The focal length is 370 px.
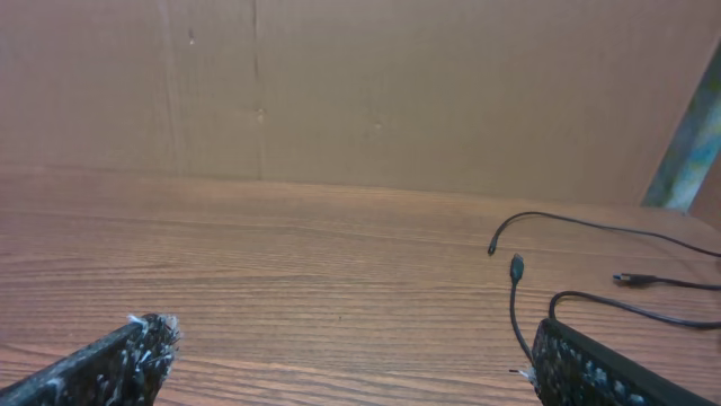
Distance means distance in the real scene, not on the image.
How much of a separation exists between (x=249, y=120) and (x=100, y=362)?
0.57m

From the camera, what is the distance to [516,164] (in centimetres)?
60.9

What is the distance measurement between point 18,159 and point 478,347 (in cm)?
80.8

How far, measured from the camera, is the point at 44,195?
1.791ft

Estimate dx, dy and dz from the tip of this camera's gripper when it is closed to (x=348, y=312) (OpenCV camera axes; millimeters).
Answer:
(-8, 75, 263)

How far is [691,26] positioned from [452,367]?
0.59 metres

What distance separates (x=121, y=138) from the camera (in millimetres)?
622

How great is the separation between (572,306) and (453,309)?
0.13 metres

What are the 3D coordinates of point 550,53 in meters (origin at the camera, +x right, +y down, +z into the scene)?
(0.286, -0.218, 0.538)

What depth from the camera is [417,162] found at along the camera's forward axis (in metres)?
0.62

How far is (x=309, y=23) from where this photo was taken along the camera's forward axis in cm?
53.7

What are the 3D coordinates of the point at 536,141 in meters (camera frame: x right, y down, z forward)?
(0.293, -0.097, 0.593)

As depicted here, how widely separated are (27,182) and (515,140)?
792 mm

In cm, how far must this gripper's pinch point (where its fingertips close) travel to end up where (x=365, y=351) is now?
24.2

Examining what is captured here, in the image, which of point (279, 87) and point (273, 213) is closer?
point (273, 213)

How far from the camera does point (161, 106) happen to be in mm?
597

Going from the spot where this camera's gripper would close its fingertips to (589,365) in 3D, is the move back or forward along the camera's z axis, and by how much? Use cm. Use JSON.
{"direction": "back", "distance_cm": 2.1}

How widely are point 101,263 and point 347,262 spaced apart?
0.28 m

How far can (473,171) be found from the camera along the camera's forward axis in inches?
24.33

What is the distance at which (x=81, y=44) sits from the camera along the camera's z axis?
1.846 ft

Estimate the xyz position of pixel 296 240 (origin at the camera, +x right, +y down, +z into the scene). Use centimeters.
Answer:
(-7.7, 5.1, 47.0)

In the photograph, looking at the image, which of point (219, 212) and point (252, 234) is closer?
point (252, 234)

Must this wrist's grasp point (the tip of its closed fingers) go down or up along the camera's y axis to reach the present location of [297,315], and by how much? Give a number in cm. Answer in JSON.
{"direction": "down", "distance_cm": 7.5}

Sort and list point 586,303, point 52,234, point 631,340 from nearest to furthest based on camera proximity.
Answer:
point 631,340 → point 586,303 → point 52,234

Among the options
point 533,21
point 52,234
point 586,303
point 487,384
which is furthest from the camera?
point 533,21

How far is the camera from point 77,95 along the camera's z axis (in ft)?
1.95

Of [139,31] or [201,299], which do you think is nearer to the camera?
[201,299]
